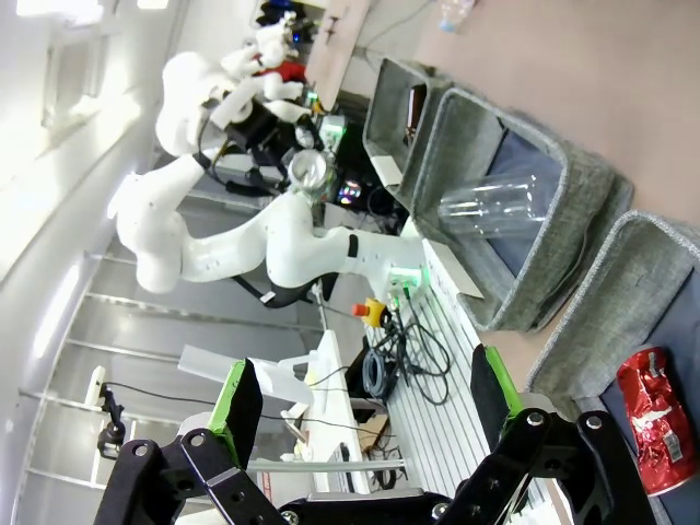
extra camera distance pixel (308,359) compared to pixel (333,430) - 0.267 metres
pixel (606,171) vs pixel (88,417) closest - pixel (606,171)
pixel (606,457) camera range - 0.079 metres
